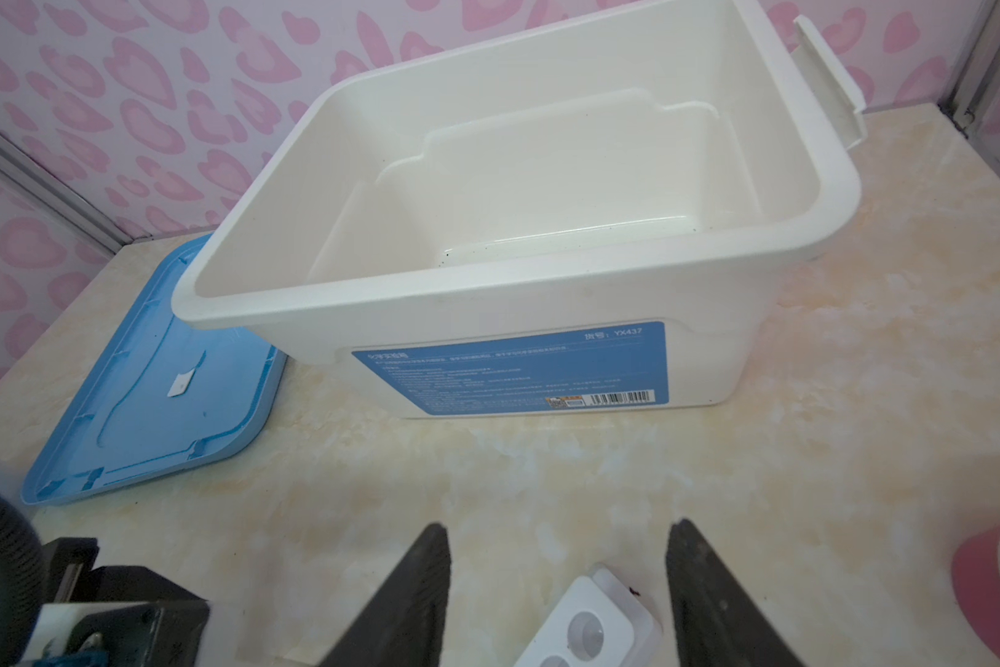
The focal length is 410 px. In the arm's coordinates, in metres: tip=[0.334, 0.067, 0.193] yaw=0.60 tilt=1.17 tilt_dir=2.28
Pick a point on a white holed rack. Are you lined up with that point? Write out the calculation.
White holed rack: pixel (583, 635)
Going straight down, the gripper lands at: (622, 611)
Error right in the picture ≈ -0.020 m
Error up in the picture ≈ -0.008 m
Picture right, in the arm's axes = (cos(yaw), sin(yaw)) = (cos(0.60), sin(0.60)) = (0.825, 0.565)
Picture up, in the arm's axes = (-sin(yaw), cos(yaw)) = (-0.565, 0.825)
Move = error right × picture right + error up × picture up = -0.020 × (0.825, 0.565) + (-0.008) × (-0.565, 0.825) = (-0.012, -0.018) m
New position = tip + move = (0.334, 0.067) + (-0.012, -0.018) = (0.322, 0.049) m
Distance to move = √((-0.012)² + (-0.018)²) = 0.022 m
Lined up (within 0.02 m)? 0.022 ≥ 0.02, so no
